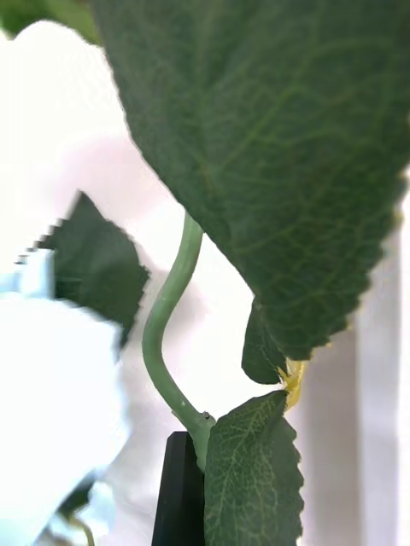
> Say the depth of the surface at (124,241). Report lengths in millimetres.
130 mm.
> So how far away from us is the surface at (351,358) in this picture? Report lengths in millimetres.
143 mm.
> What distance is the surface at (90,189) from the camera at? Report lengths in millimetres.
124 mm.
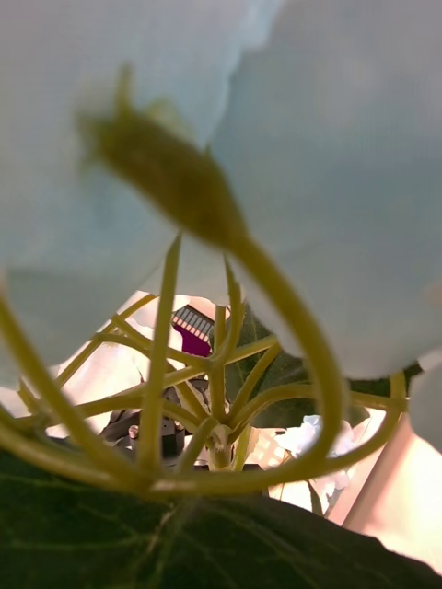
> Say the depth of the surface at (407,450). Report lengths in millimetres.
460 mm.
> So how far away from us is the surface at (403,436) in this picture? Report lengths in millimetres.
479 mm.
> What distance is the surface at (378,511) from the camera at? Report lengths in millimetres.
448 mm.
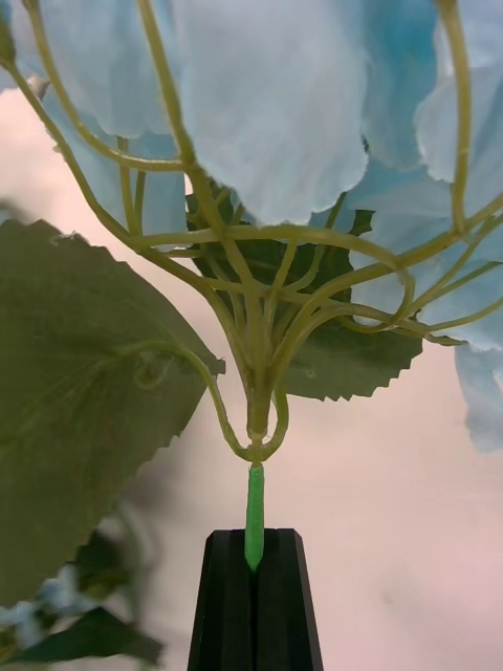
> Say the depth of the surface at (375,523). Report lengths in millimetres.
215 mm.
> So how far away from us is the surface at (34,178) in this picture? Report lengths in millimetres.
308 mm.
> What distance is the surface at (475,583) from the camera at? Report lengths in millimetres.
198 mm.
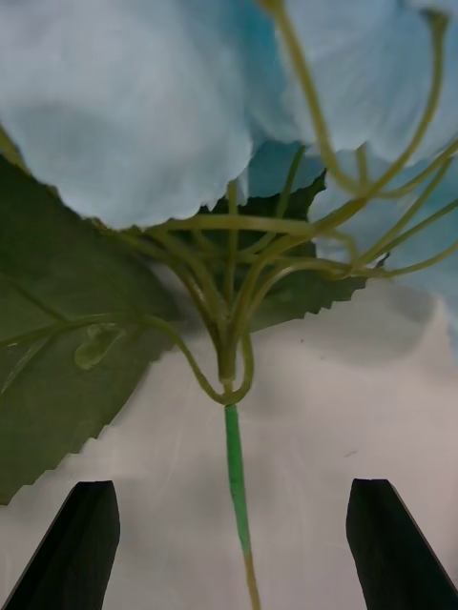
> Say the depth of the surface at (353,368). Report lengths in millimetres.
128 mm.
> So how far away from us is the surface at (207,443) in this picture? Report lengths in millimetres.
121 mm.
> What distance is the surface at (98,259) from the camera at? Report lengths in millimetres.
113 mm.
